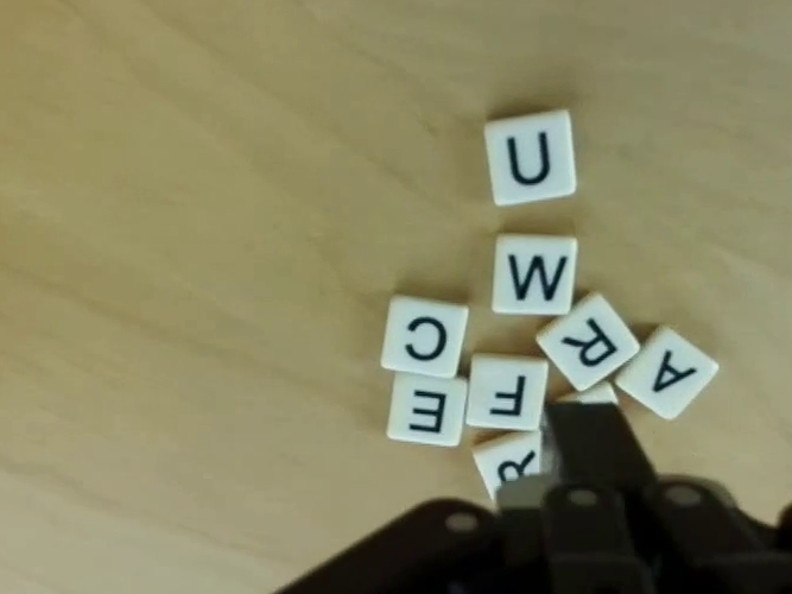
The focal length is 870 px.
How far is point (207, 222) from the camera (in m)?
0.20
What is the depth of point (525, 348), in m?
0.21
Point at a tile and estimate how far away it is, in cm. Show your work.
Location: (669, 373)
Opposite edges: (642, 403), (693, 343)
Size in the image = √((693 − 642)² + (403 − 343)²) = 79 px
True size ≈ 1.9 cm
Distance from the camera = focal length × true size / size in the image = 870 × 1.9 / 79 = 20.9 cm
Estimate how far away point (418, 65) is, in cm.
18.8
